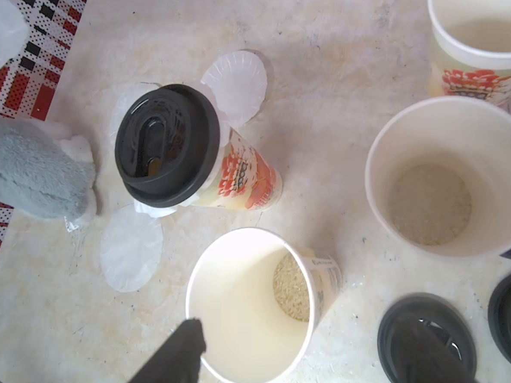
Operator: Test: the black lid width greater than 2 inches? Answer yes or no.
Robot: yes
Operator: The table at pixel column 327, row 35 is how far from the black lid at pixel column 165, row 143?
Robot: 11.5 inches
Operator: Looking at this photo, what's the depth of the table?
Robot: 15.9 inches
